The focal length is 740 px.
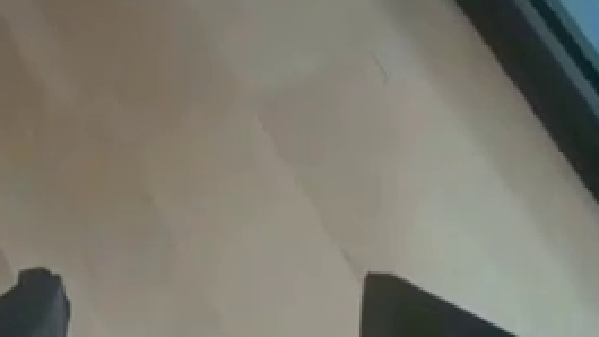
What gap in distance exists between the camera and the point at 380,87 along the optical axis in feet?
0.872

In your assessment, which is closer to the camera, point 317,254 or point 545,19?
point 317,254

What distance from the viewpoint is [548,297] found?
261 mm

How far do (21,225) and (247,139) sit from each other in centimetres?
7.7

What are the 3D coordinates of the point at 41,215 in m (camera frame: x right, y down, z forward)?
(-0.074, 0.014, 0.202)

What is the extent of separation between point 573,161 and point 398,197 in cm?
7.3

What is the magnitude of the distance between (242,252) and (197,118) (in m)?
0.045

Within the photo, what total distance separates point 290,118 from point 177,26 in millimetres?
48

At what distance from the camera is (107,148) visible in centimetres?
21.8

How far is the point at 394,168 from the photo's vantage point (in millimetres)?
256

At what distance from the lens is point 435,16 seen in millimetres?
287

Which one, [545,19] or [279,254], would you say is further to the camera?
[545,19]

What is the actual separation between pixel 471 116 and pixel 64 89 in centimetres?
14.3

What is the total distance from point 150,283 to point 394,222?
0.276 feet

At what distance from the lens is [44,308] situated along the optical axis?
8.6 centimetres

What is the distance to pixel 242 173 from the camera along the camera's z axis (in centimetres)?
23.3

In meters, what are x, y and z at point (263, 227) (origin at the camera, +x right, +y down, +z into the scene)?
(-0.012, 0.018, 0.229)

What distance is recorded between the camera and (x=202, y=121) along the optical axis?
0.234m

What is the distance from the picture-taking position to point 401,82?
27.0 cm

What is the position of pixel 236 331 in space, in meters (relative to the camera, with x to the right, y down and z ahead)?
(-0.019, 0.048, 0.214)
